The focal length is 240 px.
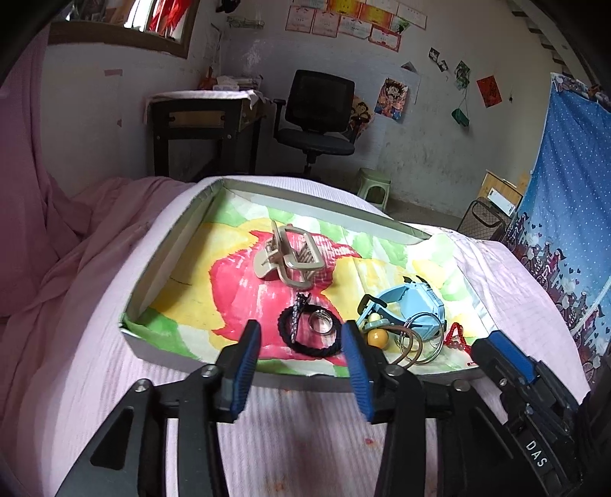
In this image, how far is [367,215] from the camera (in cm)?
34.1

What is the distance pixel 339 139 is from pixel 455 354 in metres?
1.579

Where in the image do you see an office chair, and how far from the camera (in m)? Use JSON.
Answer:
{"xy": [317, 115], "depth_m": 1.439}

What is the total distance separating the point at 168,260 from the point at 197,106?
0.778m

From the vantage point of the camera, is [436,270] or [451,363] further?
[436,270]

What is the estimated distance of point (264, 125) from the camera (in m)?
1.654

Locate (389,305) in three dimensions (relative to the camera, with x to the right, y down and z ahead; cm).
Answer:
(8.9, 3.9, 22.6)

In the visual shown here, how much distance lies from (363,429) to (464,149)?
2.705 metres

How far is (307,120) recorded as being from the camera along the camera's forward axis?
4.819ft

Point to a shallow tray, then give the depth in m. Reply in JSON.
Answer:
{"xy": [168, 249], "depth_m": 0.172}

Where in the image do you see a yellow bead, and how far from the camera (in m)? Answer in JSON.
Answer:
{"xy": [377, 337], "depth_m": 0.172}

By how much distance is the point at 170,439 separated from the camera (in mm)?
91

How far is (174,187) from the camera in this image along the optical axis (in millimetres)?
566

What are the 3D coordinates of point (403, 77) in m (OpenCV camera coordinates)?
(0.877, -1.639, 1.397)

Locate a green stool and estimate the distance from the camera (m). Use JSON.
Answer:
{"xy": [374, 187], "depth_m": 1.656}

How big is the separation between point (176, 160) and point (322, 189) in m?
1.007

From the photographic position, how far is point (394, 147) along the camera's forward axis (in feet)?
6.066

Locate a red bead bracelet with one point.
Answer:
(456, 338)

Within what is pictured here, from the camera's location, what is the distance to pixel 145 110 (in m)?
0.576

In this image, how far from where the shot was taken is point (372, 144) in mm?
1835

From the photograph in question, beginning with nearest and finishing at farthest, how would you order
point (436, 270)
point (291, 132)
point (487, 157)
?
point (436, 270) < point (291, 132) < point (487, 157)

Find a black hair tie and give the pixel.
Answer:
(309, 337)

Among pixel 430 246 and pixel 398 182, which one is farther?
pixel 398 182
